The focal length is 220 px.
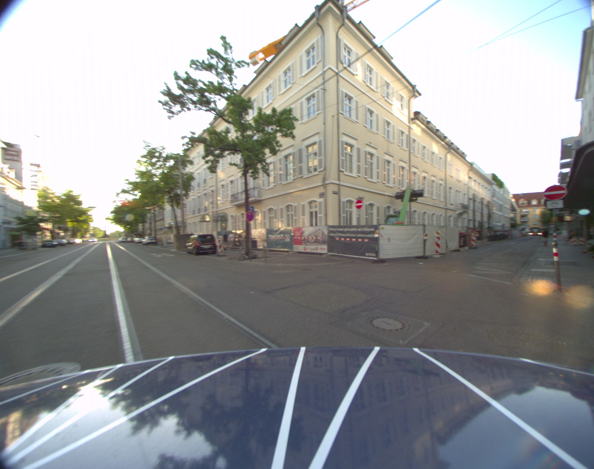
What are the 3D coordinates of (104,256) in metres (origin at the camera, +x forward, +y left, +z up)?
(19.65, 16.82, -1.91)

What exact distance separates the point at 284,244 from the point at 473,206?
4178cm

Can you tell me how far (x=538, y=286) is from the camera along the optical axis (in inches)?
240

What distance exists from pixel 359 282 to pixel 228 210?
894 inches

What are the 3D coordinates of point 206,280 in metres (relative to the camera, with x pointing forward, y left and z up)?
(8.20, 3.34, -1.73)

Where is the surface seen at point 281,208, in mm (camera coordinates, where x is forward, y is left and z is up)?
(18418, 1277, 2131)

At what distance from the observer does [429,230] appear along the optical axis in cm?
1252

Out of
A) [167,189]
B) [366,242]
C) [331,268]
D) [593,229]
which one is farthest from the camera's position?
[167,189]

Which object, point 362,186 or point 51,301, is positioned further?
point 362,186

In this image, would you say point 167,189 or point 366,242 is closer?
point 366,242

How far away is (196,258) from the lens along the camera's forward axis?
16.9m

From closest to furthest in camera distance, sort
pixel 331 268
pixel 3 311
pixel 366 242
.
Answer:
pixel 3 311 → pixel 331 268 → pixel 366 242

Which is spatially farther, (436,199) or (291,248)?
(436,199)

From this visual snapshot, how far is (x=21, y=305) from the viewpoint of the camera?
578cm

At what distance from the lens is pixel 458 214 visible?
32.8 metres

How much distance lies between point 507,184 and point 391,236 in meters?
86.0

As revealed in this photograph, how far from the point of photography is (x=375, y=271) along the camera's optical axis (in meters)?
9.37

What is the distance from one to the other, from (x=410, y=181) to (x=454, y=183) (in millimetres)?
15201

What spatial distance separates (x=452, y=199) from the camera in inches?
1244

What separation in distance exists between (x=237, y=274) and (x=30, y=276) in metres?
9.38

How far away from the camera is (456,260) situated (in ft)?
40.1

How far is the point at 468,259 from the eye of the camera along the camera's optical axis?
1230 centimetres

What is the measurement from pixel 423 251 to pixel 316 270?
6.69 metres
